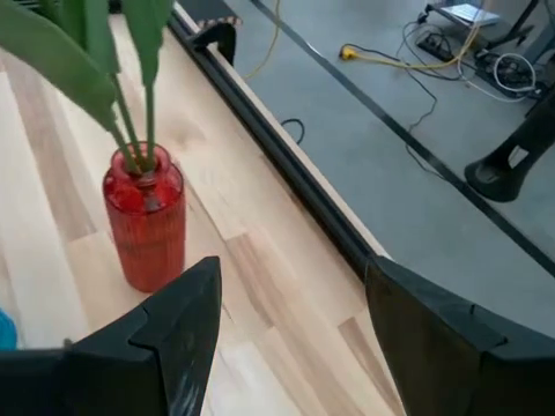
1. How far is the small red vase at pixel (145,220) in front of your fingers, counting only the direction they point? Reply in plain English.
Approx. 12.0 centimeters.
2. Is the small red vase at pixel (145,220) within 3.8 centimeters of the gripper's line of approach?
Nope.
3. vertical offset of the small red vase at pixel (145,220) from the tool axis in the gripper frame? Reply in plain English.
Move 3.2 centimeters down.
